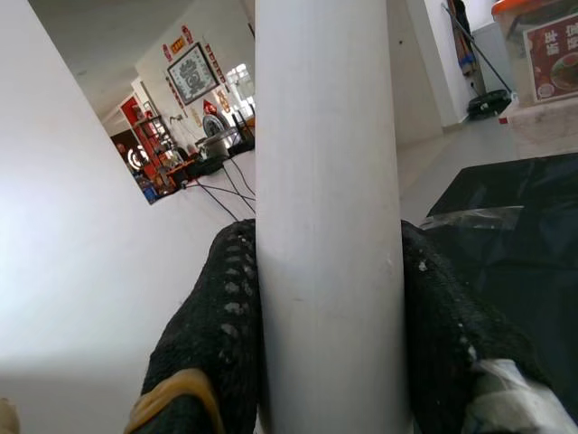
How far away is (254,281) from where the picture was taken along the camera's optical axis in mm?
73

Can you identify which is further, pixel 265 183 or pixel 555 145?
pixel 555 145

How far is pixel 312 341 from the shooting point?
0.069m

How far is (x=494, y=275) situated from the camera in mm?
480

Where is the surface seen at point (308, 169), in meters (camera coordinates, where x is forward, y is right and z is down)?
(0.070, 0.003, -0.009)

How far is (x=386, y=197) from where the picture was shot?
0.241 feet

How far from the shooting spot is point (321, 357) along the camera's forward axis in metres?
0.069

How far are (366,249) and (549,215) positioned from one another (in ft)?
1.959

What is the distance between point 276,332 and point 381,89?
2.09 inches

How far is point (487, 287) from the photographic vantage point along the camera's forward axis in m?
0.466

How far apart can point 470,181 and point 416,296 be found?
772mm

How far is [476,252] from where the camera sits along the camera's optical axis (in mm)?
536

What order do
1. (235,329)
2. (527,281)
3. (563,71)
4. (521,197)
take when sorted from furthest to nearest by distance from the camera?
(563,71), (521,197), (527,281), (235,329)

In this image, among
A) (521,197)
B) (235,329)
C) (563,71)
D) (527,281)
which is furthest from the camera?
(563,71)

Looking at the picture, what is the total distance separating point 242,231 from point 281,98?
30mm

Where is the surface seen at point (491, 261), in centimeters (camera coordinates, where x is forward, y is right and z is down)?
(50.6, 27.7, 6.3)

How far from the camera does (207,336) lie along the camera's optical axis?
5.8 cm

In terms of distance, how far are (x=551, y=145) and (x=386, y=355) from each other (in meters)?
1.166

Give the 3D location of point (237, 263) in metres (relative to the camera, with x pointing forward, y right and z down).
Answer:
(0.072, -0.011, 0.009)

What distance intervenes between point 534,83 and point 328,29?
1.183m

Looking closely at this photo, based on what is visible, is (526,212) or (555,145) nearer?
(526,212)

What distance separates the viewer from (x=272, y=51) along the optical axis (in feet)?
0.244
